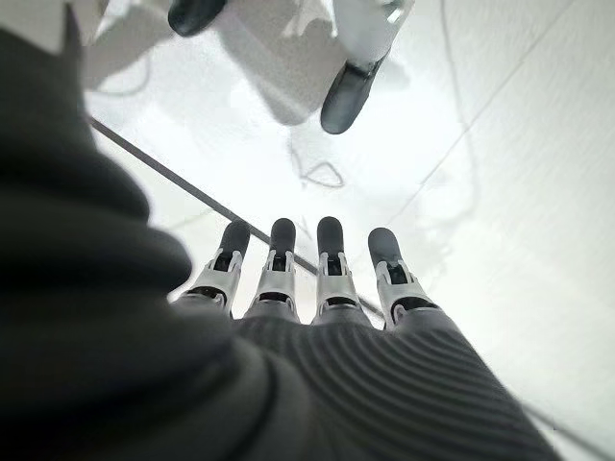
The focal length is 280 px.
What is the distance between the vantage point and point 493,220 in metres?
0.52

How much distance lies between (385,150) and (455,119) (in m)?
0.12

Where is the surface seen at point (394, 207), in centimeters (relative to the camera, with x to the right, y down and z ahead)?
(21.1, -4.7, 54.1)

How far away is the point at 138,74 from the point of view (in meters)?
0.56

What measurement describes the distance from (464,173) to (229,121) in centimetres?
44.4

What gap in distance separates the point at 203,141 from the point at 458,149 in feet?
1.56

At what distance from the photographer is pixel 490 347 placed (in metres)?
0.56

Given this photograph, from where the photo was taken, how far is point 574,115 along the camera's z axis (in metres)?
0.47

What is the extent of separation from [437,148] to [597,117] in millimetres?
258

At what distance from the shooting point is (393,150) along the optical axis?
520 millimetres

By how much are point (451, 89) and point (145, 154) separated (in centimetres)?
58.7

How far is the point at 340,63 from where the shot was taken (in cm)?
50.4

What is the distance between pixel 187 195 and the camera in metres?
0.60

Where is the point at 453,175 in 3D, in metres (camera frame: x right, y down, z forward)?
(0.305, -0.103, 0.513)

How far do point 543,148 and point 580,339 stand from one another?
369 mm

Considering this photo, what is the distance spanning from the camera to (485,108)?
1.599 ft

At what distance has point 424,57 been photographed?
48.5cm

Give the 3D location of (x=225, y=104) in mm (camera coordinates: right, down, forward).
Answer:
(-110, -247, 550)
